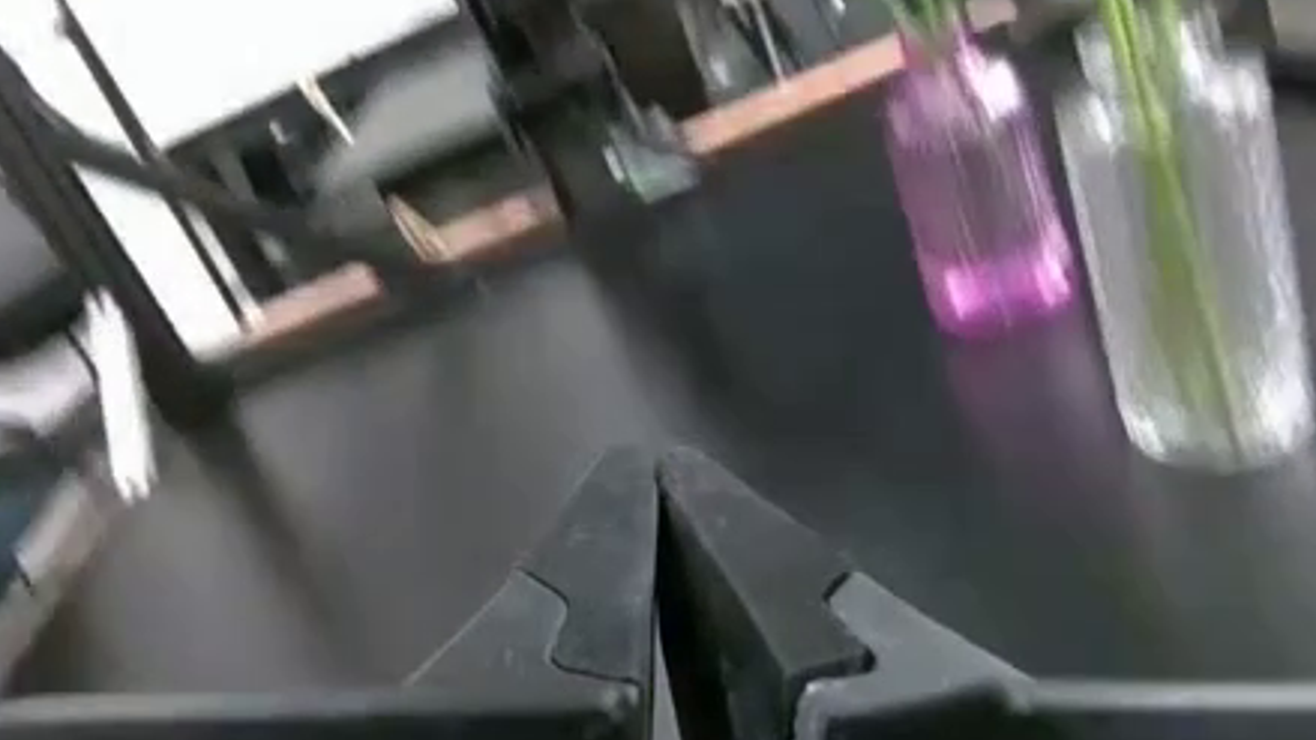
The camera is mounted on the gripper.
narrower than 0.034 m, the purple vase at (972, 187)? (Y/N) N
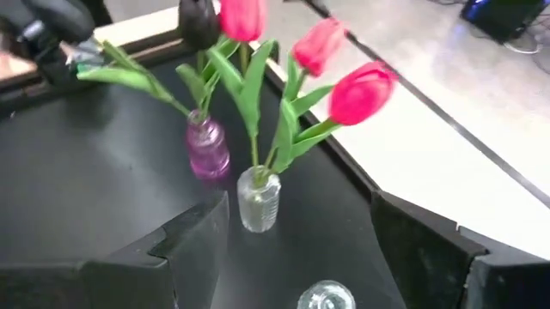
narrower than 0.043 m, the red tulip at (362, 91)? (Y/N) Y
